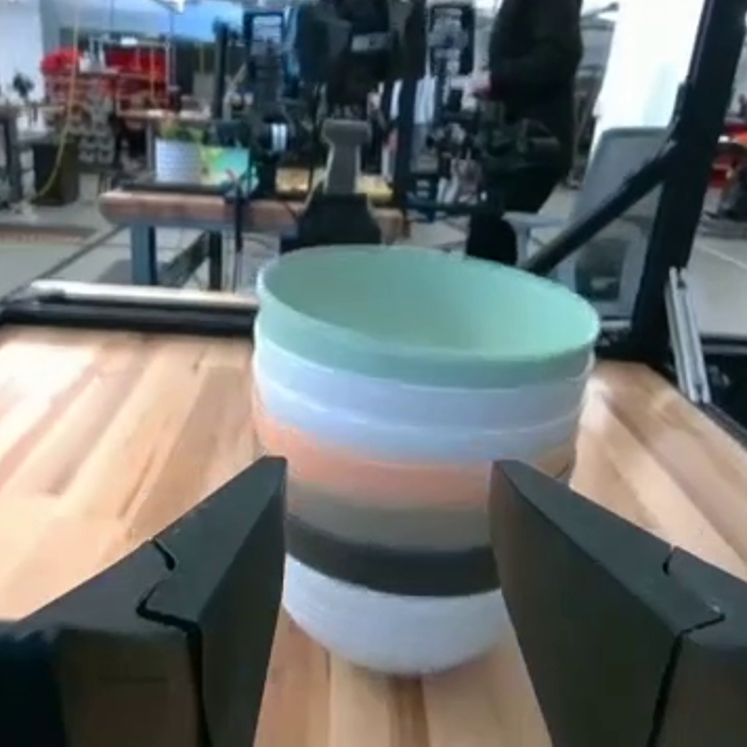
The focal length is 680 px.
From the wrist cam's point of view, where is the white bowl near (406, 634) relative to the gripper's aim, horizontally and vertically? No need to be exact. Answer: Just 2 cm to the right and 15 cm down.
Tell the distance of the fingers tips to the pale green bowl near (397, 313). No need to be exact. Answer: Estimated at 27 cm.
Depth to the white bowl near (406, 634), please. No need to be exact. Answer: Approximately 29 cm.
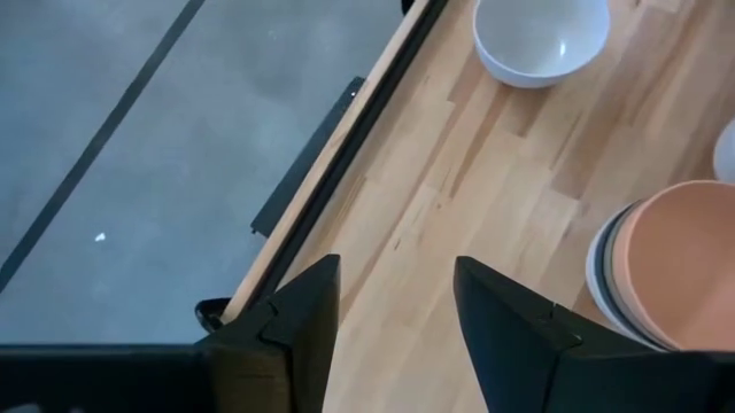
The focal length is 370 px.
Tell the distance of the fingers tips to the peach-orange bowl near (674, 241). No need to be exact. Answer: Estimated at 32 cm.
